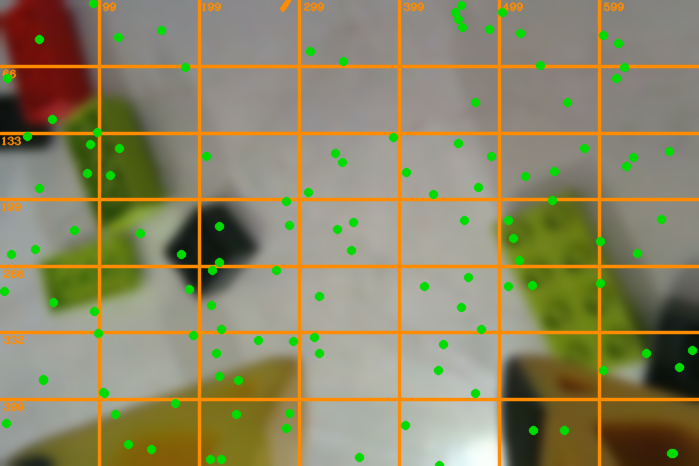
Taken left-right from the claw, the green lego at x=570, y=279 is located 0.061 meters right.
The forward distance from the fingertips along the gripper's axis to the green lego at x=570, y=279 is 0.114 meters.
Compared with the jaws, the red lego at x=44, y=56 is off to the left.
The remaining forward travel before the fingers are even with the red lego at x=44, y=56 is 0.259 meters.
